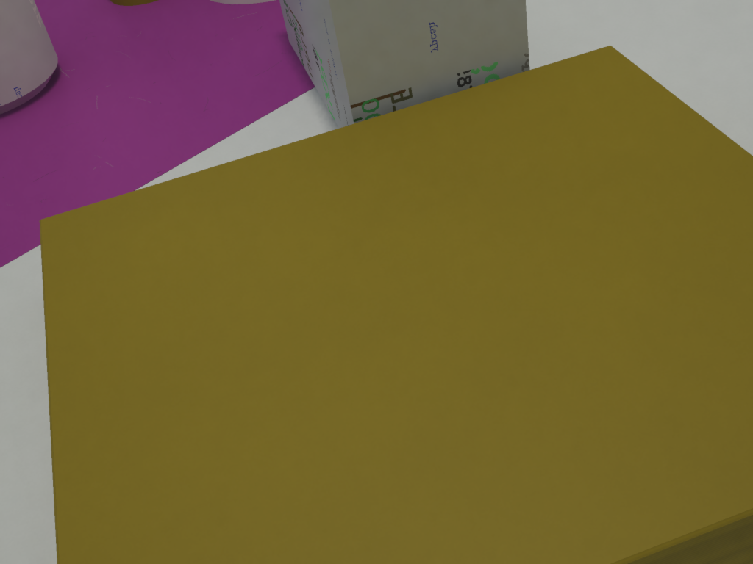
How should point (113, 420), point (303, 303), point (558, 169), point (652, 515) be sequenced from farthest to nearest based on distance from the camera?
point (558, 169) → point (303, 303) → point (113, 420) → point (652, 515)

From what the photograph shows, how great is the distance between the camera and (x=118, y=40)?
0.468 meters

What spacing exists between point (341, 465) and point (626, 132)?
0.147 metres

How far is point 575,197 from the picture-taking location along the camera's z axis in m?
0.268

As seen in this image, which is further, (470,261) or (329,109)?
(329,109)

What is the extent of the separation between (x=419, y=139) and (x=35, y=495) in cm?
15.8

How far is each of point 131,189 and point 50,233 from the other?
0.063 metres

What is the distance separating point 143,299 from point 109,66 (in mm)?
221

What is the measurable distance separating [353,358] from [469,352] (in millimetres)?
29

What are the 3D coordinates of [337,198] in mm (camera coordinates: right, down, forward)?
(-12, -26, 286)

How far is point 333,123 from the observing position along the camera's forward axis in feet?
1.217

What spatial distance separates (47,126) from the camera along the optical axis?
40.8 cm

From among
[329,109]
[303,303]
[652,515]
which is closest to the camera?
[652,515]

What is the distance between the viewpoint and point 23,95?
42.2cm

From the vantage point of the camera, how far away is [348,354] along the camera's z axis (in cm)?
23.3

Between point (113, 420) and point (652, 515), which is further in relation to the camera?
point (113, 420)

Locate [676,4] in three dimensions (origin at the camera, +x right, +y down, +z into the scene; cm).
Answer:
(12.9, -11.9, 40.1)

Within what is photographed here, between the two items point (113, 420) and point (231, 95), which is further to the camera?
point (231, 95)

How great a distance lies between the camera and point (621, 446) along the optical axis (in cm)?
19.8

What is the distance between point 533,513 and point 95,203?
18.6 centimetres

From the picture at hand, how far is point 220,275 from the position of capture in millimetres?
266

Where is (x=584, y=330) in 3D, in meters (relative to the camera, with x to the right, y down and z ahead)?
(0.051, 0.012, 0.226)

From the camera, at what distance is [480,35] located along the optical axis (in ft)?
1.054
